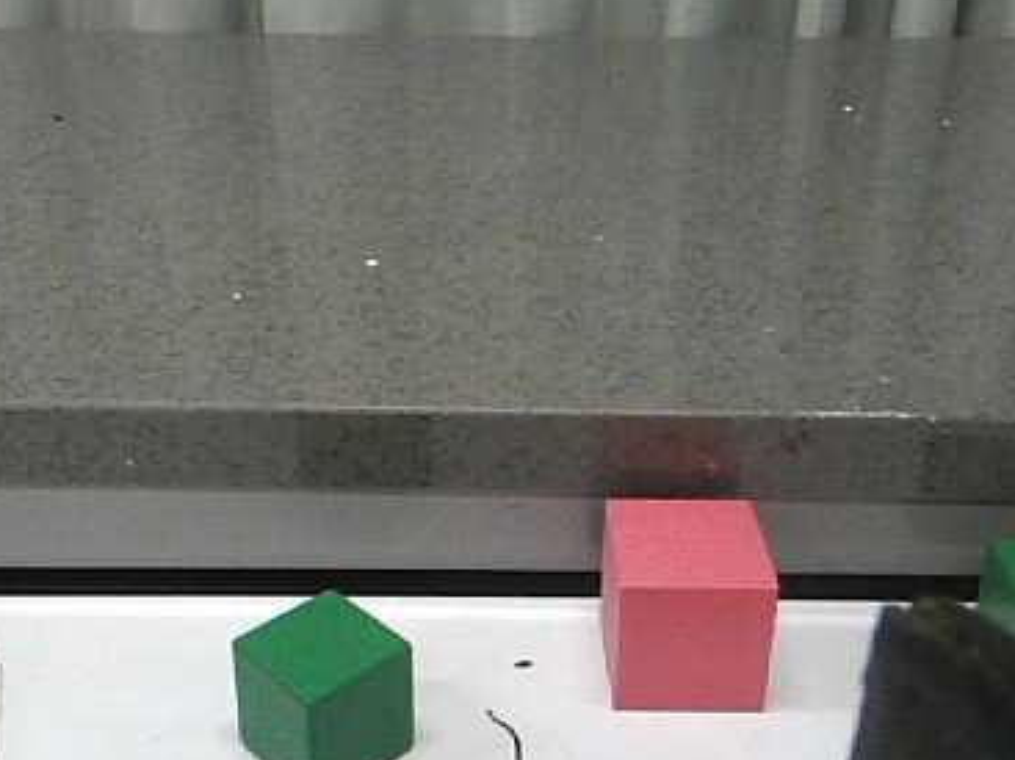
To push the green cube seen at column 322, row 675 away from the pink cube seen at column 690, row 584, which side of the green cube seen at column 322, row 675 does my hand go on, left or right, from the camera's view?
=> right
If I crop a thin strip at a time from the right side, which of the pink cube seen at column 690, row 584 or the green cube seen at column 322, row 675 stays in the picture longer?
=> the green cube
